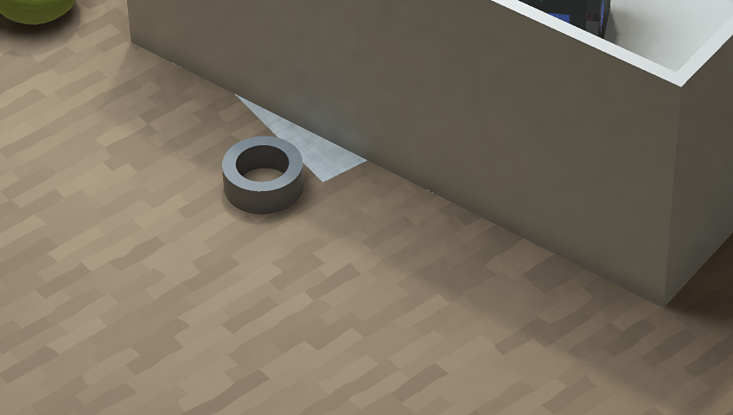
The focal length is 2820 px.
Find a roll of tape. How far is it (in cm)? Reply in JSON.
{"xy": [263, 191], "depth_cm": 166.9}
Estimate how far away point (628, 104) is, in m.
1.537
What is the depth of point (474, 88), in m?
1.611
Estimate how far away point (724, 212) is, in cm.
163.8
